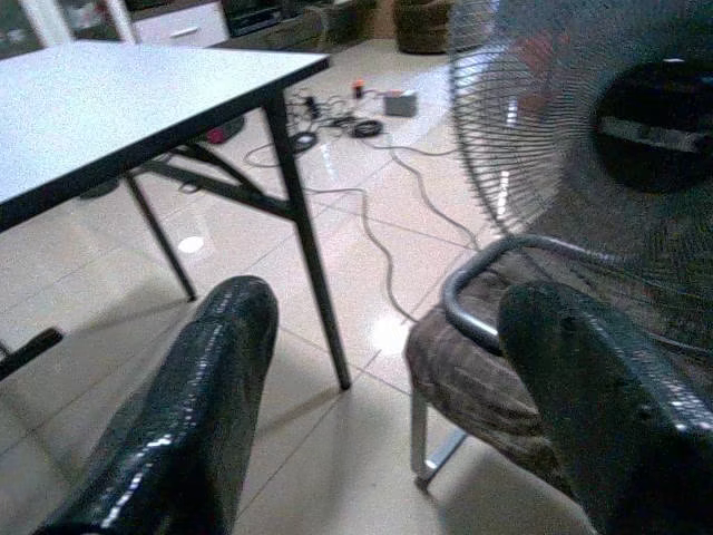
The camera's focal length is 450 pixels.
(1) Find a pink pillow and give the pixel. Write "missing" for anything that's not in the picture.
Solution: missing
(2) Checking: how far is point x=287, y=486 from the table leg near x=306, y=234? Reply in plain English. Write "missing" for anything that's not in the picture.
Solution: Just about 49.0cm.
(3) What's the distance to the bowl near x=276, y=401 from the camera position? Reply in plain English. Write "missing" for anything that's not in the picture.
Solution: missing
